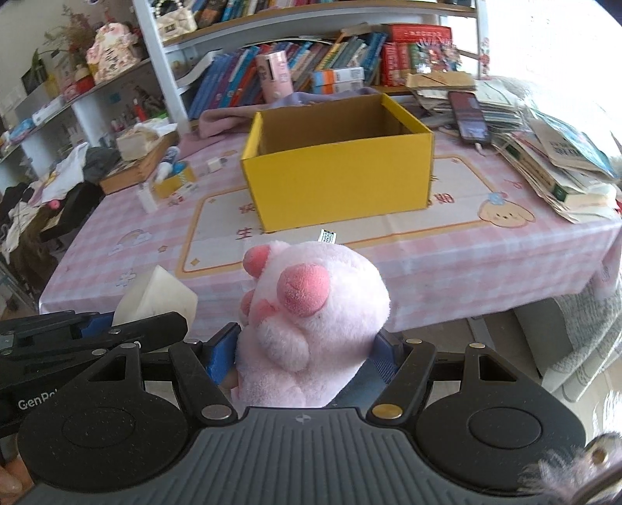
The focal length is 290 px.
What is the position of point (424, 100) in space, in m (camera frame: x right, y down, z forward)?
(0.298, -0.382, 0.580)

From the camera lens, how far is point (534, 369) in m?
0.761

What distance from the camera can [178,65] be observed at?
2.497ft

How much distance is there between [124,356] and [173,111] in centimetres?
87.5

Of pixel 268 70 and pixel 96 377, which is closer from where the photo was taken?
pixel 96 377

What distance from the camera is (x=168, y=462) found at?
39 millimetres

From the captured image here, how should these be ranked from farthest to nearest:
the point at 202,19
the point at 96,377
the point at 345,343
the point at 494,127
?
the point at 202,19 > the point at 494,127 > the point at 345,343 > the point at 96,377

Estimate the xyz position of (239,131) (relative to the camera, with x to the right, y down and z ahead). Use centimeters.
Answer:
(-16.9, -35.1, 74.1)

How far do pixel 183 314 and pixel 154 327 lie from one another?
0.029m

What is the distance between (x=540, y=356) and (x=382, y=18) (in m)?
1.296

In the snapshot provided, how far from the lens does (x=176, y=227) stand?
47.4cm

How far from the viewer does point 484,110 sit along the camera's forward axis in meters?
0.520

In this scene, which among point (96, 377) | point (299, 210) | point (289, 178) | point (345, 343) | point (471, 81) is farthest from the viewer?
point (471, 81)

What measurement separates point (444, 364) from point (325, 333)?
4.6cm

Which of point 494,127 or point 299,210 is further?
point 494,127

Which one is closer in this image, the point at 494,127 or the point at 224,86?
the point at 494,127

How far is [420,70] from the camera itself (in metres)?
0.685

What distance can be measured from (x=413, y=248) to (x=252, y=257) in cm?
25.8

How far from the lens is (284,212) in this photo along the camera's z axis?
39.1cm

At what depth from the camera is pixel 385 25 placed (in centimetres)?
67.8

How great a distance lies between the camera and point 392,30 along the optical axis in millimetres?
659

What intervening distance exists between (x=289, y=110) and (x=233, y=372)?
0.487m

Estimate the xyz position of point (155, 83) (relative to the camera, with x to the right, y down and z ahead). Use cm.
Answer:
(-56.6, -68.6, 88.3)
